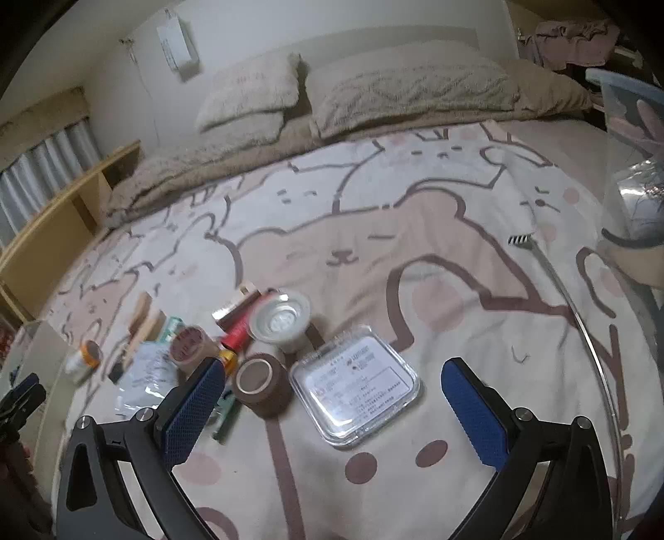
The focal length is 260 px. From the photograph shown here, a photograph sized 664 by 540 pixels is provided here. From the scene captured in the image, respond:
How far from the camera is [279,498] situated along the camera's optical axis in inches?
4.67

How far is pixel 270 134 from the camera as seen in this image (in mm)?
635

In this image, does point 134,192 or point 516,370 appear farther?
point 134,192

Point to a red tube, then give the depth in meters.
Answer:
(241, 332), 0.220 meters

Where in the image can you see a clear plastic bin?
[635,166]

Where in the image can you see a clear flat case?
(355, 386)

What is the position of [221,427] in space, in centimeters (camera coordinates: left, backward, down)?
(8.7, -16.2, 10.9)

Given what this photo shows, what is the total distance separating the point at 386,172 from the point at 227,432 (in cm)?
42.3

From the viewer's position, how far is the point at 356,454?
0.133 m

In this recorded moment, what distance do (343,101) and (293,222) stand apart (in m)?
0.470

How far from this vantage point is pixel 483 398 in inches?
2.87

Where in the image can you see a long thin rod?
(560, 287)

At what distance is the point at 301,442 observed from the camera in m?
0.146

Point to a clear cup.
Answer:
(280,320)

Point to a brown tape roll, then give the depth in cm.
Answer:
(259,384), 16.3 cm

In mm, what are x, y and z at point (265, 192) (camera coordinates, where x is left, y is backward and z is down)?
(137, -473, -185)

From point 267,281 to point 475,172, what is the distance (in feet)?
1.134

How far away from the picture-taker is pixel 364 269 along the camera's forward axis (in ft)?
0.830

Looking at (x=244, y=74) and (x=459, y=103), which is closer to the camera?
(x=459, y=103)

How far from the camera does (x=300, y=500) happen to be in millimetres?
116

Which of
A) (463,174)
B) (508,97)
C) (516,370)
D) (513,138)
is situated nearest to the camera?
(516,370)

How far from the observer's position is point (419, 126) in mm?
561

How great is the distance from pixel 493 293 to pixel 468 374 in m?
0.123
